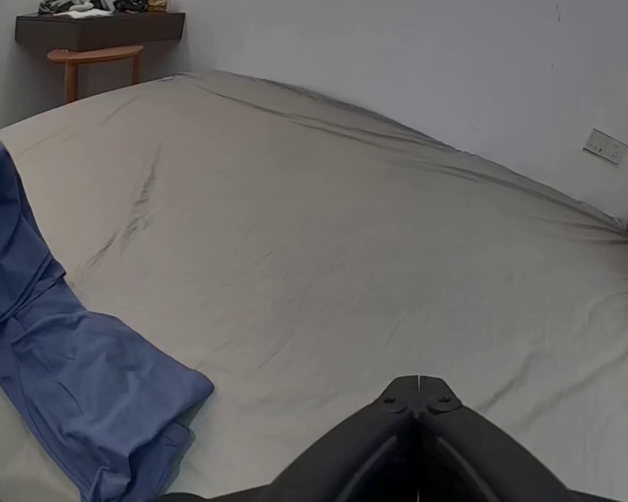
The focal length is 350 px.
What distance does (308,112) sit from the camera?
1192mm

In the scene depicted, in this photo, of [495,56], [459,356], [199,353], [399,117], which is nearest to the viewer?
[199,353]

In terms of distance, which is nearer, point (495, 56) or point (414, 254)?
point (414, 254)

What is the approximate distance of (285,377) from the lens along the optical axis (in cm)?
39.9

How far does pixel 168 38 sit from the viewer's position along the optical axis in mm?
1484

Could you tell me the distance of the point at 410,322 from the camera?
19.47 inches

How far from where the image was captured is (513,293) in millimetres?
581

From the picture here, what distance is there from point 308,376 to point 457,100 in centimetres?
116.7

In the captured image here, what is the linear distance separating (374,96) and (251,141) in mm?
636

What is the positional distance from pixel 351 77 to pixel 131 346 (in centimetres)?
126.4

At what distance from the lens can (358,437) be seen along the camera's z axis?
81 millimetres

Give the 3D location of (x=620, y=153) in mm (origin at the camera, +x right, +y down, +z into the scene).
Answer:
(1143, -378, 943)

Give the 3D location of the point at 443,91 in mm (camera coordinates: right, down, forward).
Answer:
(460, -606, 1166)

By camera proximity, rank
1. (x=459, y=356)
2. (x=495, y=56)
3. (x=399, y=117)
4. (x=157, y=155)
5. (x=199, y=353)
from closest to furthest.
(x=199, y=353) < (x=459, y=356) < (x=157, y=155) < (x=495, y=56) < (x=399, y=117)

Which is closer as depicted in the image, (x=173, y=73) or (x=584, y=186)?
(x=584, y=186)

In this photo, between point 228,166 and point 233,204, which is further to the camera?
point 228,166

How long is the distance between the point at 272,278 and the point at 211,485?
304 millimetres

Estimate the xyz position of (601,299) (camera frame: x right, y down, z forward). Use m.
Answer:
(0.631, 0.122, 0.599)

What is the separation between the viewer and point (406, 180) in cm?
89.9

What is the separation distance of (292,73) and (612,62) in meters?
1.29

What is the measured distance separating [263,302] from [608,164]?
1346 millimetres

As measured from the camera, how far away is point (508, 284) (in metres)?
0.60

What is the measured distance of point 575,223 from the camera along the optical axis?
36.07 inches
